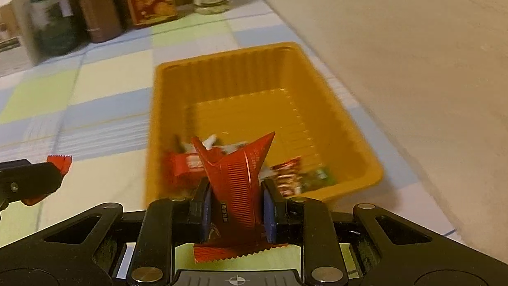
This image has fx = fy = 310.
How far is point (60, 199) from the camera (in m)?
0.345
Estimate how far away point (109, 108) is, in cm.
48.5
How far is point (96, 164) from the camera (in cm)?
38.8
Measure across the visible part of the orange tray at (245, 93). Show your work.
Real size: about 22.1 cm
Edges: (150, 125), (352, 120)
Size in the image = sqrt((352 - 150)^2 + (125 - 120)^2) = 202 px
